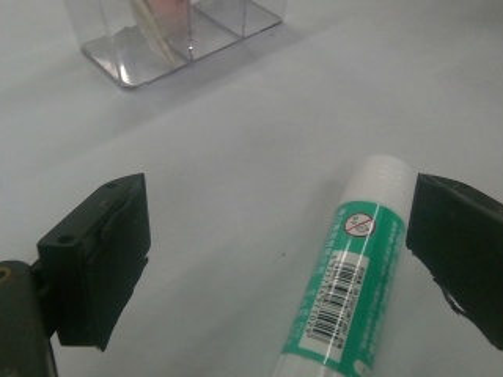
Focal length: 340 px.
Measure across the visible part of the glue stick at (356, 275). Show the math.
Real size ≈ 2.4 cm
Opposite edges: (318, 261), (390, 288)
Size in the image = sqrt((390 - 318)^2 + (288 - 261)^2) = 77 px
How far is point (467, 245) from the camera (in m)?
0.075
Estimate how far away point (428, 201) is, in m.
0.086
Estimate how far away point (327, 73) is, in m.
0.207
